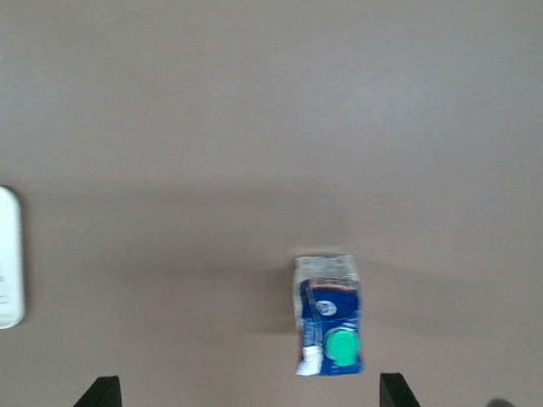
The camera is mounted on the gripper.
### Need depth of the spot at (26,122) from the camera. I need it in meters.
Approx. 0.624m.

### Does the spot at (29,9) fall at a range of less than 0.28m from the camera?
Nope.

### From the spot at (307,120), how far is the spot at (266,319)? I need it in meters.
Approx. 0.292m.

